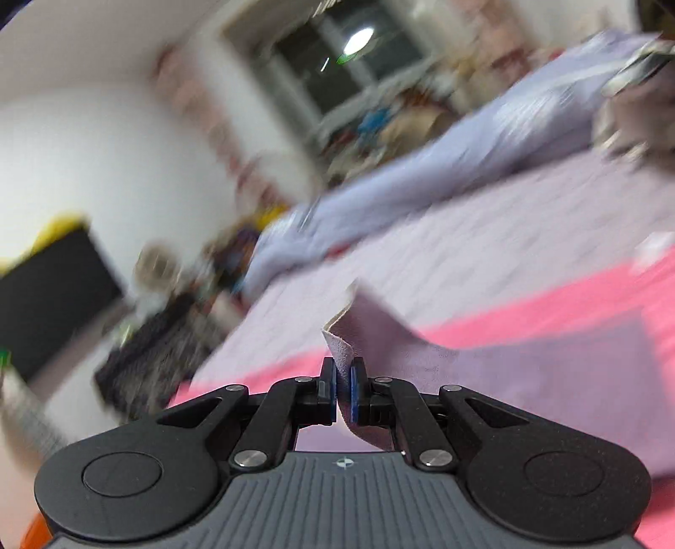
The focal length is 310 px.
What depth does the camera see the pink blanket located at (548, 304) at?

Roughly 1.0 ft

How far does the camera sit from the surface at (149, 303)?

Roughly 5.6 ft

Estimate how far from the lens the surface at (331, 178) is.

Roughly 8.4 ft

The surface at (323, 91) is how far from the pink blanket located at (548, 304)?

Roughly 10.2 ft

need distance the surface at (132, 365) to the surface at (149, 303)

Roughly 1.9 ft

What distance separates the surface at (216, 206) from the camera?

Roughly 8.2 ft

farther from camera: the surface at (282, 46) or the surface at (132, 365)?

The surface at (282, 46)

